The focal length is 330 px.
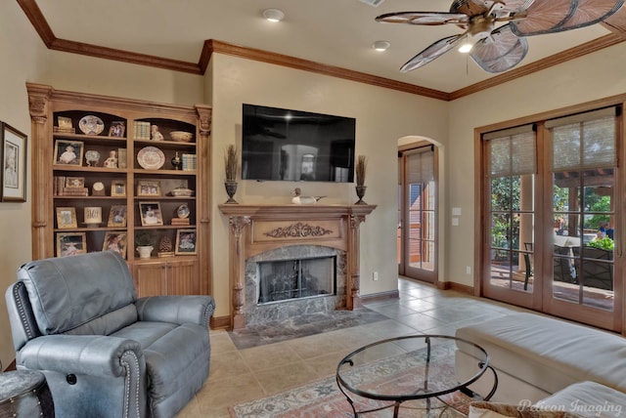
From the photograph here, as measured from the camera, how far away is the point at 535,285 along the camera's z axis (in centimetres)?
413

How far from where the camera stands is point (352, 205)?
407 centimetres

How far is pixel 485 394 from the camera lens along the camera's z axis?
214cm

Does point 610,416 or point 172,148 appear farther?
point 172,148

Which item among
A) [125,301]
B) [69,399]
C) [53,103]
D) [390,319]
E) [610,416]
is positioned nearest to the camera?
[610,416]

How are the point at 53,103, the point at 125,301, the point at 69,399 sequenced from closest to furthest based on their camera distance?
the point at 69,399
the point at 125,301
the point at 53,103

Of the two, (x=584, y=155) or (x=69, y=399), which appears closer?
(x=69, y=399)

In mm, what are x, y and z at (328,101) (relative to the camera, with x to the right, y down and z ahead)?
(192, -1366, 4188)

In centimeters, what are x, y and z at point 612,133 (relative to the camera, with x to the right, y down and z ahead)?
(312, -79, 344)

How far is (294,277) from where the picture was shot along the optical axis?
13.2 ft

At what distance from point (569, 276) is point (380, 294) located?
7.18 ft

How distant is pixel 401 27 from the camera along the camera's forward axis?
10.5 feet

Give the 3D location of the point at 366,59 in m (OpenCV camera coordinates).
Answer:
(0.63, -1.78, 3.92)

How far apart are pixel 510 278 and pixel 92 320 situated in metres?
4.66

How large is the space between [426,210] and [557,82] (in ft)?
8.25

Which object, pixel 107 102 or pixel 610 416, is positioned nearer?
pixel 610 416

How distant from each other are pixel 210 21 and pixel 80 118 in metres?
1.74

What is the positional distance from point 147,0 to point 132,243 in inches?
89.5

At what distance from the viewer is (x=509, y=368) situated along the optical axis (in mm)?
1998

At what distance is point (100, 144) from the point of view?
3574 mm

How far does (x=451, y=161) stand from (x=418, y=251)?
1677 mm

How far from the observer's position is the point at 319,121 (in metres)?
3.96

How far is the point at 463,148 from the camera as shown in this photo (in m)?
4.99
